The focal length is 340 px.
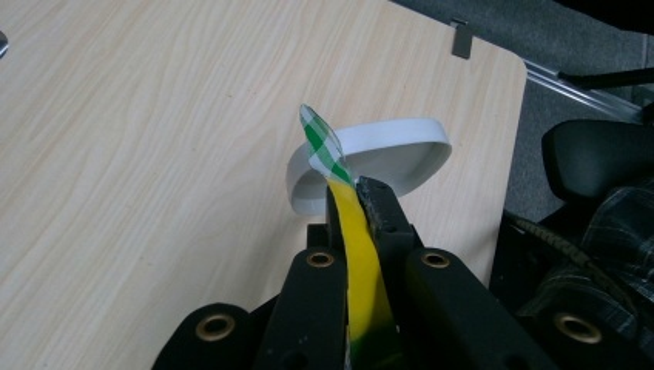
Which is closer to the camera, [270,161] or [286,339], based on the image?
[286,339]

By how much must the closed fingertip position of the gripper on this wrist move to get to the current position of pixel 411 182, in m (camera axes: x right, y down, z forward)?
(0.037, -0.009, 0.072)

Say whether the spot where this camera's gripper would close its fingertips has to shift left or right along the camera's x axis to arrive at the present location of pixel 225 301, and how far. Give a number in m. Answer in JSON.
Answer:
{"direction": "left", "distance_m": 0.091}

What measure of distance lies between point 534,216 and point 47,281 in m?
1.22

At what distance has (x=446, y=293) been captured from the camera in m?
0.06

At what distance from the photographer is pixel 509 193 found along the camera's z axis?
109.9cm

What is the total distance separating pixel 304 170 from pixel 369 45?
0.30 meters

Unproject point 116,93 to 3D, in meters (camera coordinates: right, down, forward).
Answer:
(-0.198, -0.087, 0.312)

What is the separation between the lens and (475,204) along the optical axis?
1.080 feet

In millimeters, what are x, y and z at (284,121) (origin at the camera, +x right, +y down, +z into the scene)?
(-42, -63, 327)

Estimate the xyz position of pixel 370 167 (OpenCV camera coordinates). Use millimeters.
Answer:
(21, -9, 164)

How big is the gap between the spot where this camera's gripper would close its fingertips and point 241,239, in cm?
19.4

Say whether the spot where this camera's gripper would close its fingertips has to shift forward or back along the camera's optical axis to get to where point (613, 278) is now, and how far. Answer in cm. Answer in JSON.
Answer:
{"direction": "forward", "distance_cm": 9.1}

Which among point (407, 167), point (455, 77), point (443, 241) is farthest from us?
point (455, 77)

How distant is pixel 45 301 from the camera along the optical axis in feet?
0.82

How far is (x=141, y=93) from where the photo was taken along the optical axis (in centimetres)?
31.6

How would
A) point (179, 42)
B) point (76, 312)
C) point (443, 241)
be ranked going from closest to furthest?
1. point (76, 312)
2. point (443, 241)
3. point (179, 42)

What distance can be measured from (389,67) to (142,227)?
291 mm

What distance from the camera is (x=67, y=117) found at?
0.978ft

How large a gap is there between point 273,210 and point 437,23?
29.8cm

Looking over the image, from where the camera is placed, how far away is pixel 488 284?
0.31m

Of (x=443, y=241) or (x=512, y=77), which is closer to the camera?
(x=443, y=241)

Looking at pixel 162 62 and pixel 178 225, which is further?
pixel 162 62

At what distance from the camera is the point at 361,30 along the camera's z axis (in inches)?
14.87

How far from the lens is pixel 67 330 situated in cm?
24.6

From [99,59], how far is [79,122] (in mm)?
70

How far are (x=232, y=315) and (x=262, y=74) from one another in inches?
12.46
